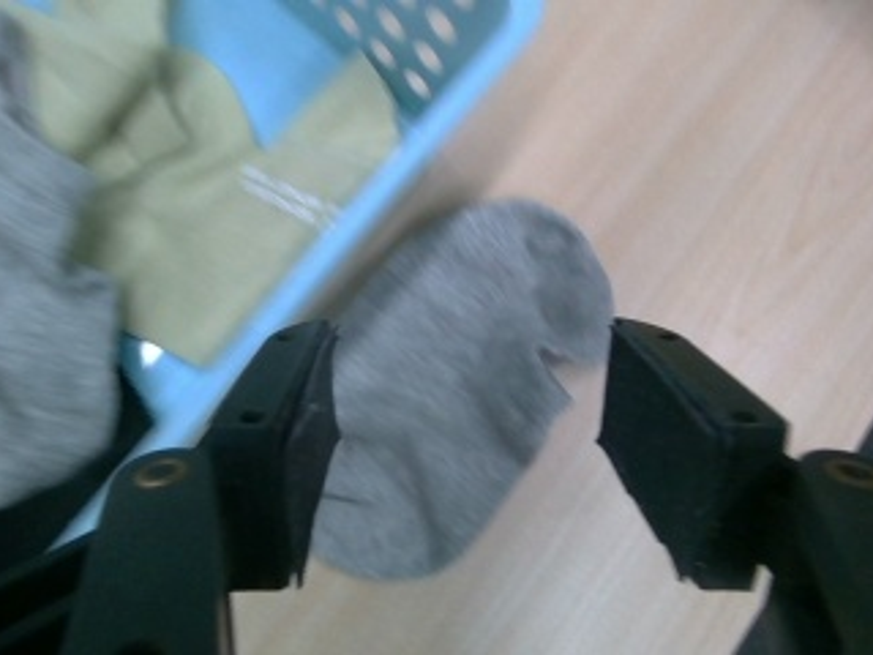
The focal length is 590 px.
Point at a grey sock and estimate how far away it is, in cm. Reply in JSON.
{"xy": [486, 301], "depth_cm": 21.0}
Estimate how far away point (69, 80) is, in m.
0.17
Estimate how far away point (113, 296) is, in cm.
18.0
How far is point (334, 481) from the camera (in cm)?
19.0
